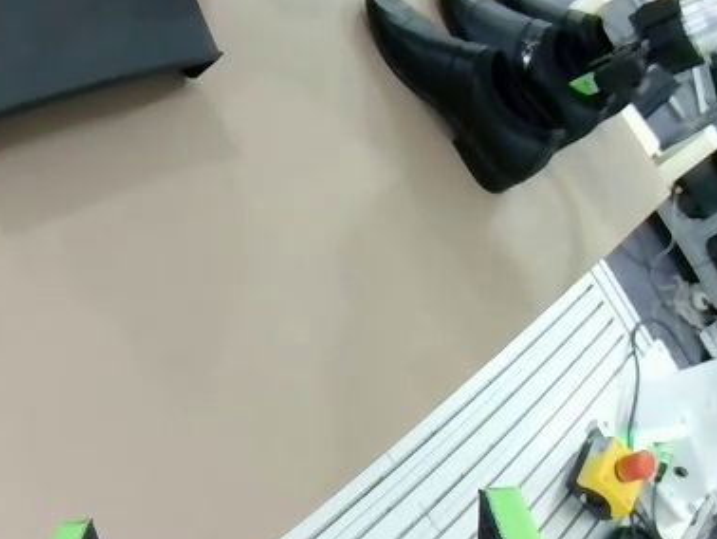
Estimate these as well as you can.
Query: what depth is the spot at <607, 0> at
Reply in plain English.
Result: Somewhere near 1308 mm.
Query: How far does the camera sit from the spot at <437, 139>? Reply in plain English.
Result: It's 734 mm away.
Query: How far does the camera sit from the spot at <344, 517>? Reply in plain English.
Result: I'd say 657 mm.
Query: Let me know the depth of the spot at <52, 245>. Reply in plain English.
Result: About 469 mm from the camera.
Query: How far into the scene is the spot at <585, 232>, counting from the camera? Reply in plain English.
Result: Roughly 816 mm.
Query: Can you tell how far the spot at <6, 460> is from the camera? Reply in plain English.
Result: Roughly 396 mm from the viewpoint.
Query: camera to the spot at <82, 331> distance pls
Reply in plain English.
Result: Somewhere near 458 mm.
Query: What is the direct line distance between the spot at <82, 331> and the spot at <437, 139>? Reply in plain English.
Result: It comes to 433 mm.
